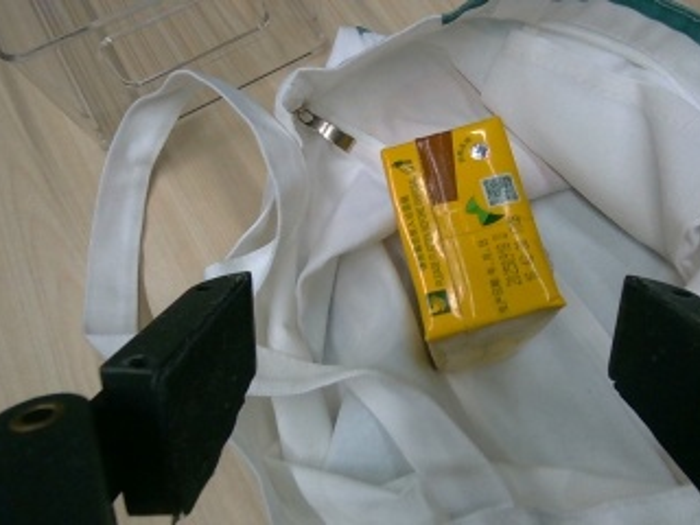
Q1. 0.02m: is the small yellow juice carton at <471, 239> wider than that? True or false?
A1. True.

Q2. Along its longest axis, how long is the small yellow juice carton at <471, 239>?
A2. 0.061m.

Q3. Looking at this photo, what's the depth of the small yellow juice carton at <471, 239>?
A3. 0.139m.

